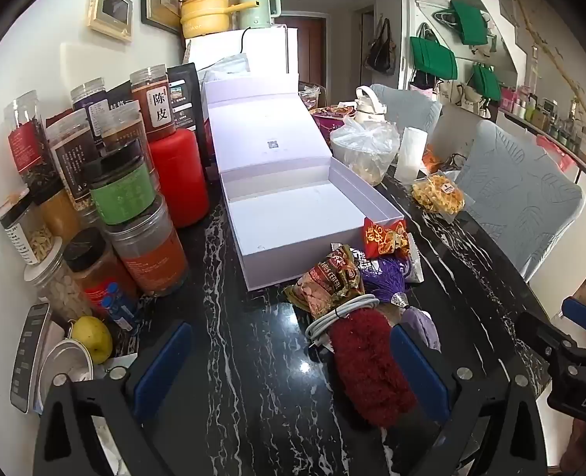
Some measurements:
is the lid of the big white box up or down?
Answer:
the lid is up, so the box is open.
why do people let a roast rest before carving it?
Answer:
resting helps the meat hold on to its juices when it's cut.
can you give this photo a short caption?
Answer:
snacks and jars on a dark table
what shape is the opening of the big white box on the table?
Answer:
it's a rectangle.
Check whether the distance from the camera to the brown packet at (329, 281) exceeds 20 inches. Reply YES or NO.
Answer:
NO.
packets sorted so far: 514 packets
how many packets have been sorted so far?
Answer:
514 packets
